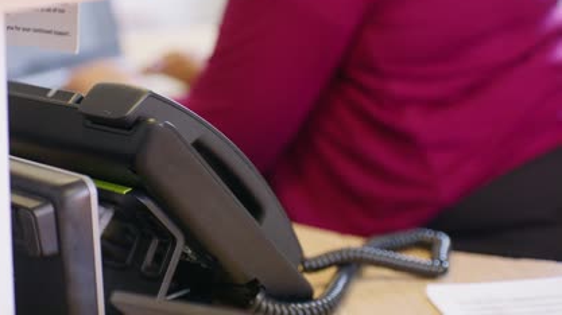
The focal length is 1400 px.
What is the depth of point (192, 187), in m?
1.04
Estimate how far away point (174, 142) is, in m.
1.01
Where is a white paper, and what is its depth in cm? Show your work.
Position in the image: (45, 27)
Edges: (6, 28), (77, 27)
Span in pixels = √((77 - 6)² + (28 - 27)²) = 71 px
Actual span ≈ 5.3 cm
Distance = focal length × actual span / span in pixels = 1400 × 5.3 / 71 = 104.5 cm
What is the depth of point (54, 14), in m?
1.03
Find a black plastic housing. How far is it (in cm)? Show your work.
Position in the image: (167, 172)
Edges: (11, 84), (310, 288)
Span in pixels = √((310 - 11)² + (288 - 84)²) = 362 px
Actual span ≈ 27.2 cm
Distance = focal length × actual span / span in pixels = 1400 × 27.2 / 362 = 105.2 cm
